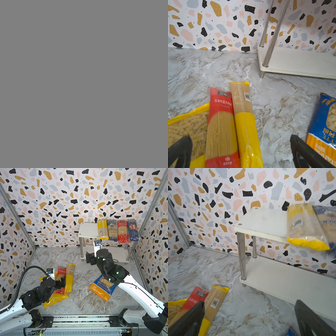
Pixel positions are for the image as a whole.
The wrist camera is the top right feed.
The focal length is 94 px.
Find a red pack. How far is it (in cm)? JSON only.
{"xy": [221, 123], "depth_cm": 25.9}
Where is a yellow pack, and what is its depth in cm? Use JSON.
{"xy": [245, 109], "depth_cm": 30.2}
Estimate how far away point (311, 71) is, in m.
0.440
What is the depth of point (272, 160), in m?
0.271
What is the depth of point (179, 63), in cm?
45.7
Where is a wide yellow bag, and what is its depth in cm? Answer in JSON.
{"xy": [180, 127], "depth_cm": 25.3}
